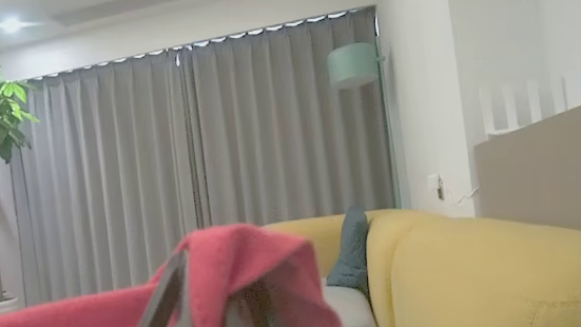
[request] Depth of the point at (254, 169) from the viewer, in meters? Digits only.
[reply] 3.877
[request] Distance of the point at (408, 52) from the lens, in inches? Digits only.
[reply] 108.8
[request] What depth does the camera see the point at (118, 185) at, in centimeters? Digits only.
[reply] 393.4
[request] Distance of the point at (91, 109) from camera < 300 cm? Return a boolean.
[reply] false
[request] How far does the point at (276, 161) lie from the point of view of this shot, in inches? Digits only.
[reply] 152.3
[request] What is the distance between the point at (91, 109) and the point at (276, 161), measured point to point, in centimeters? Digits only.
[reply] 153.6
